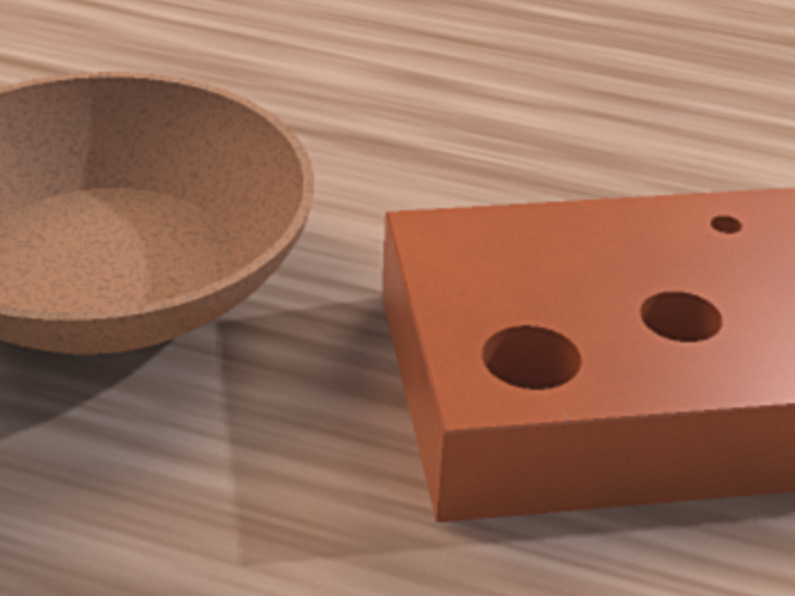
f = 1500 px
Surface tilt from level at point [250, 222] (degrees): 44 deg
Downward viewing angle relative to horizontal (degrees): 38 deg
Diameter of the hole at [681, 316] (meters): 0.016m
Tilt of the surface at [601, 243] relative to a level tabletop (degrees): 0 deg
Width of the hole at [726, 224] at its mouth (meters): 0.007m
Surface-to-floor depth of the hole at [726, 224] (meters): 0.003m
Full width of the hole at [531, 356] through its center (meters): 0.019m
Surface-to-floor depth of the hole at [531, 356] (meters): 0.014m
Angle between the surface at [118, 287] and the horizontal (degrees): 0 deg
